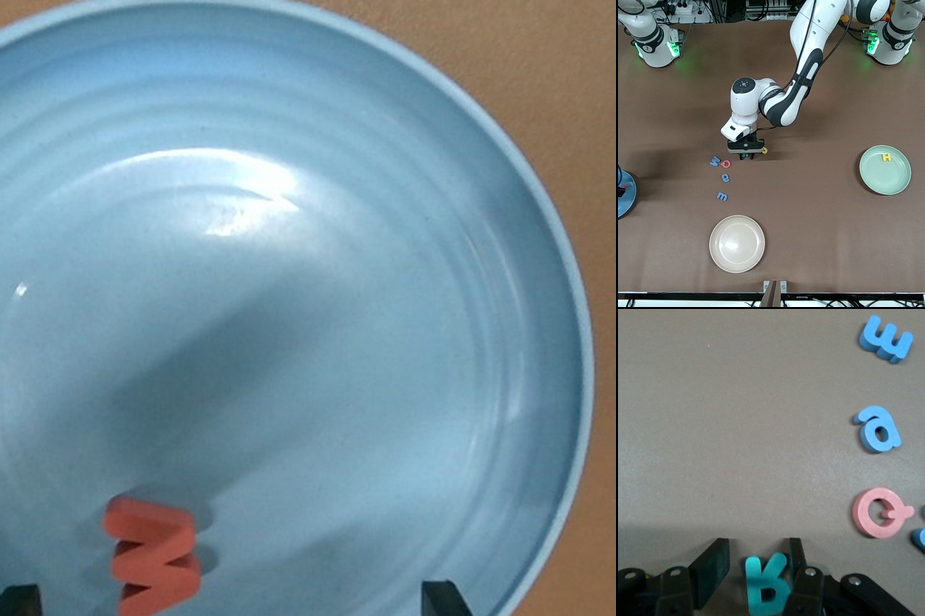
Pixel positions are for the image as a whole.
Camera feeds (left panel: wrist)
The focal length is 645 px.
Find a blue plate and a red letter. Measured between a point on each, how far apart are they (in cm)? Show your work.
Blue plate: pixel (240, 254), depth ≈ 16.8 cm
Red letter: pixel (153, 558), depth ≈ 17.7 cm
Gap across the image ≈ 8.6 cm
Depth gap = 17.7 − 16.8 = 0.9 cm
Total distance = √(gap across the image² + depth gap²) = √(8.6² + 0.9²) = 8.6 cm
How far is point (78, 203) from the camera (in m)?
0.16
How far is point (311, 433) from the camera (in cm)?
18.1
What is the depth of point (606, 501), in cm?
20.4
